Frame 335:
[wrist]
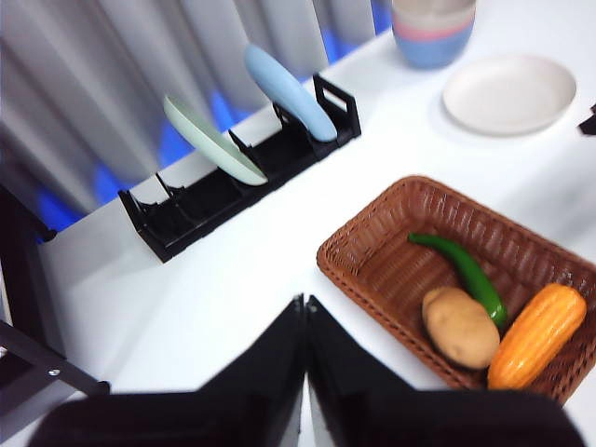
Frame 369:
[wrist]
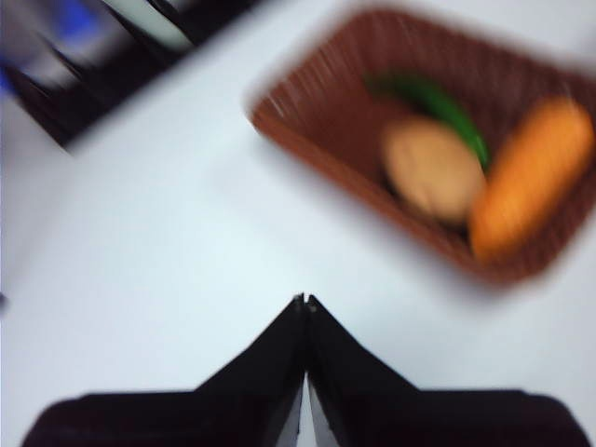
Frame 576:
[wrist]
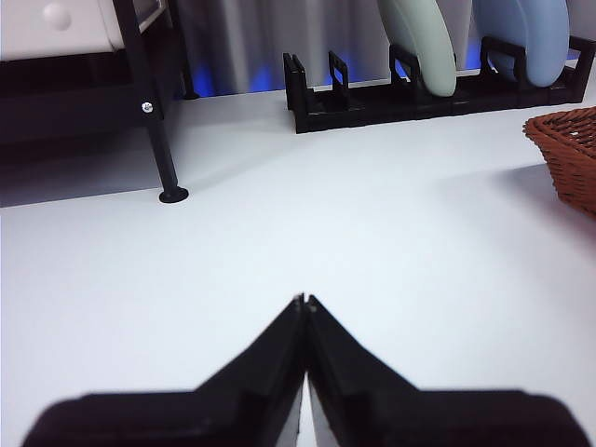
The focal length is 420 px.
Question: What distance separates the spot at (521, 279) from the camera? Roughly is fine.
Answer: Estimated at 0.30 metres.

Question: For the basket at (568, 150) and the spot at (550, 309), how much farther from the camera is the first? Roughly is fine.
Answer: by 0.05 metres

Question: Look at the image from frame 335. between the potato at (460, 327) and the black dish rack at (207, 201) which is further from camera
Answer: the black dish rack

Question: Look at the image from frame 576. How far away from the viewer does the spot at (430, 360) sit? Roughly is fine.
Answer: About 0.25 metres from the camera.

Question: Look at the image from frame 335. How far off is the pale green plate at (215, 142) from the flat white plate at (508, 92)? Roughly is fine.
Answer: That's roughly 0.50 metres.

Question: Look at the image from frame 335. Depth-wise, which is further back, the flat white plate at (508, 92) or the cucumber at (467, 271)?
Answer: My answer is the flat white plate.

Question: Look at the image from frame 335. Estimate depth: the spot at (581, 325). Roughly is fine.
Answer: Estimated at 0.41 metres.

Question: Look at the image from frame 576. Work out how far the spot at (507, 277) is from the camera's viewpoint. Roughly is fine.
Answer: Somewhere near 0.30 metres.

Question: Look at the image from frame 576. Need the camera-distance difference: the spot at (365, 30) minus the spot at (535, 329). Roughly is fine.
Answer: by 0.45 metres

